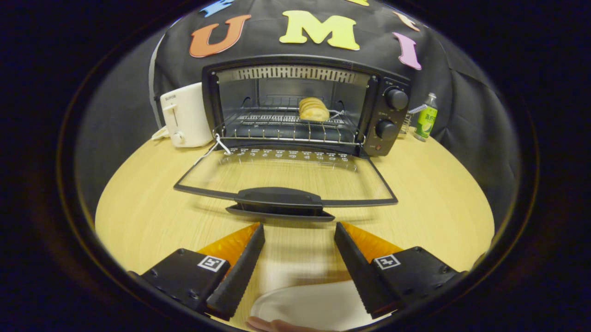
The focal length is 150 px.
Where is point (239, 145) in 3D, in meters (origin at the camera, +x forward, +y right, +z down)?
(0.244, -0.103, -0.053)

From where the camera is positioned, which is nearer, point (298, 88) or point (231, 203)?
point (231, 203)

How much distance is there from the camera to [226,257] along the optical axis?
0.08m

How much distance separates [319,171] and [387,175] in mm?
123

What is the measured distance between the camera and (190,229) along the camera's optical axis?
0.437ft

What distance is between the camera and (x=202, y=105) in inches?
8.15

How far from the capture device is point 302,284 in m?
0.10

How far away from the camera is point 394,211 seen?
171mm

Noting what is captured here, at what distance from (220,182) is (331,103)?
0.34 meters

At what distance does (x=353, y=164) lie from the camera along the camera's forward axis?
0.833 ft

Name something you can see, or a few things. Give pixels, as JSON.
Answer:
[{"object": "wire rack", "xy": [286, 127]}, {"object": "wooden table", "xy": [144, 202]}]

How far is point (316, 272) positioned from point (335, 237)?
0.05 m

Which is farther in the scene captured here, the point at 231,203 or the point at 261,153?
the point at 261,153

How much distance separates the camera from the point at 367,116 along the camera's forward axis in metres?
0.20

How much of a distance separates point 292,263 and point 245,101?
1.148ft

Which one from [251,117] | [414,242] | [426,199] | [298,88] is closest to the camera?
[414,242]

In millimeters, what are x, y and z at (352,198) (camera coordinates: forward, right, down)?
(189, 72, 41)

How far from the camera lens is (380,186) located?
21.1 centimetres
